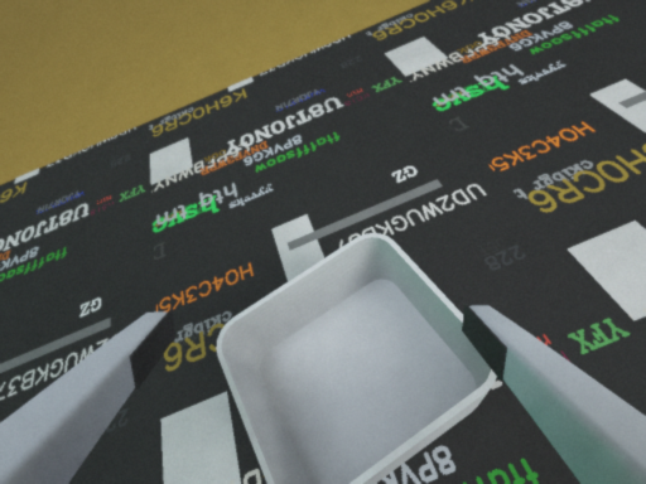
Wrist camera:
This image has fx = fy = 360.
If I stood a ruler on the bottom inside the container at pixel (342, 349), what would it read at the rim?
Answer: Around 3.6 centimetres
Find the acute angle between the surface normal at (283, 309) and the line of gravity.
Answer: Around 90 deg
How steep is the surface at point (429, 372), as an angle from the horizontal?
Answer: Around 0 deg
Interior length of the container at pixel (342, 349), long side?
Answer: Around 7.3 centimetres
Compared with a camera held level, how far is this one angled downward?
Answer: Around 54 deg
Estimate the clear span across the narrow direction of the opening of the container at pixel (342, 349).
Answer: Around 6.3 centimetres
